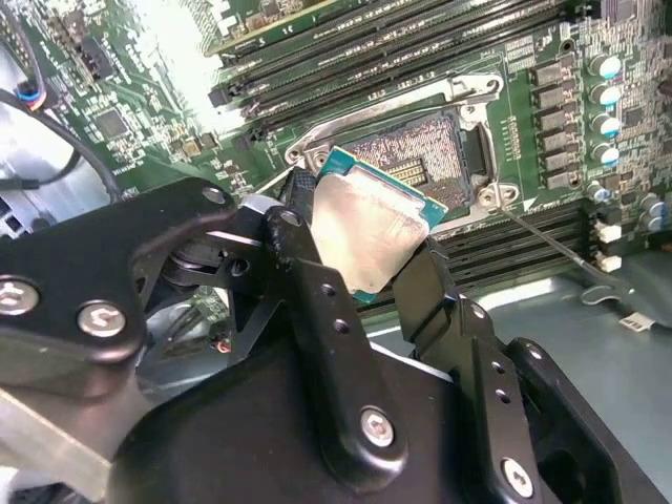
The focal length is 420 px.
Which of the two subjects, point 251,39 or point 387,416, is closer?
point 387,416

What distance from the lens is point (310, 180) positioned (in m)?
0.138

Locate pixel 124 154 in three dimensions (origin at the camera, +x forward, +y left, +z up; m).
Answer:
(0.201, 0.102, 0.046)

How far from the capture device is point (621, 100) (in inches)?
7.23

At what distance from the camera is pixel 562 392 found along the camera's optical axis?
10.0 centimetres

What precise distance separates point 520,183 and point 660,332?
0.313 ft

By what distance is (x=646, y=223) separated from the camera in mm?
211

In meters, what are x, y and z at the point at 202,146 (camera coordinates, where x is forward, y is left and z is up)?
(0.199, 0.063, 0.050)

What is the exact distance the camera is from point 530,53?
173mm

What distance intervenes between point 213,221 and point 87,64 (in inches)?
5.31

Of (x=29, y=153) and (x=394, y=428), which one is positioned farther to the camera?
(x=29, y=153)

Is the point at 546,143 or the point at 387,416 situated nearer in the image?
the point at 387,416

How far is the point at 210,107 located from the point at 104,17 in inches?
2.07

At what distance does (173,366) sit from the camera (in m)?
0.299

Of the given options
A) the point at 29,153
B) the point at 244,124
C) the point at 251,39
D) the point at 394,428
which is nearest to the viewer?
the point at 394,428

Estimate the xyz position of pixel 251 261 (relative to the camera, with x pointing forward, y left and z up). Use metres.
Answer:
(0.106, 0.021, -0.003)

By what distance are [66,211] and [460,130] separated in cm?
21.7

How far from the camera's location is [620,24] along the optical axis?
16.7 cm

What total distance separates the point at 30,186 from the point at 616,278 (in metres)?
0.319

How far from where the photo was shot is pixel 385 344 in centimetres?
24.9

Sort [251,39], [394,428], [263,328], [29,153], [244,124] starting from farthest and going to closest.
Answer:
[29,153]
[244,124]
[251,39]
[263,328]
[394,428]

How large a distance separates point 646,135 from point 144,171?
9.50 inches

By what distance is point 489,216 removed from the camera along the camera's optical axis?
21.7 centimetres
